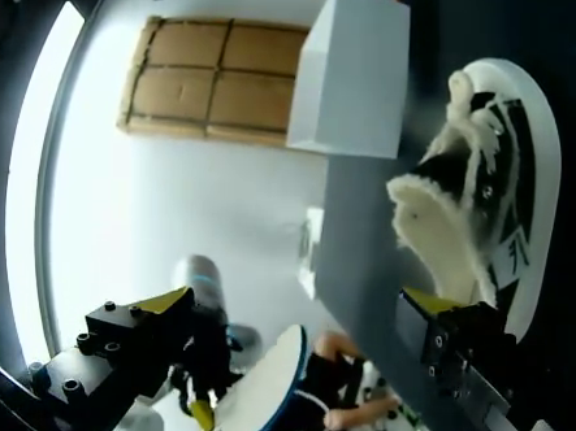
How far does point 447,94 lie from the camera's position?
0.280m

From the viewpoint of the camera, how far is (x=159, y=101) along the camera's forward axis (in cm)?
140.3

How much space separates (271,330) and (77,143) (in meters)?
1.828

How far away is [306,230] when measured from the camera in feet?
5.358

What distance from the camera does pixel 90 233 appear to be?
1.489m

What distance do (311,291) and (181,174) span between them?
100.4cm

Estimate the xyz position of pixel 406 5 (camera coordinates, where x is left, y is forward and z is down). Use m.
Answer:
(-0.209, 0.351, -0.371)

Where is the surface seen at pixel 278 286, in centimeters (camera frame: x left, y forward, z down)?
(5.9, 169.8, 44.6)

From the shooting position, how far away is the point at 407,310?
96mm

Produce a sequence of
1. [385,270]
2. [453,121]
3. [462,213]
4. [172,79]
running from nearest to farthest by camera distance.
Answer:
[462,213], [453,121], [385,270], [172,79]

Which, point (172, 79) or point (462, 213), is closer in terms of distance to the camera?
point (462, 213)

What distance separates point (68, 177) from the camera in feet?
4.688

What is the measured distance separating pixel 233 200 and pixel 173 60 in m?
0.960

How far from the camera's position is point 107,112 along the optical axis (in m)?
1.442

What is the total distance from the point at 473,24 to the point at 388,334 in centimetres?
44.1

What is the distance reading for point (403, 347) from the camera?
31.9 cm

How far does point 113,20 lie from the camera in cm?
137.0

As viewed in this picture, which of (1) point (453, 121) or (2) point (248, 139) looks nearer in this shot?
(1) point (453, 121)

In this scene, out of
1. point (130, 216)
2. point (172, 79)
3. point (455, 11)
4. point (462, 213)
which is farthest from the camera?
point (130, 216)

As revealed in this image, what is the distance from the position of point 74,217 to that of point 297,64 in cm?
176.6

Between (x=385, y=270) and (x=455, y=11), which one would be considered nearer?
(x=455, y=11)

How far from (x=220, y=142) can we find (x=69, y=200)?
1.153 metres

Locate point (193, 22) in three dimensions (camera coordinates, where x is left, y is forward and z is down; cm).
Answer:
(63.2, 138.5, -123.1)
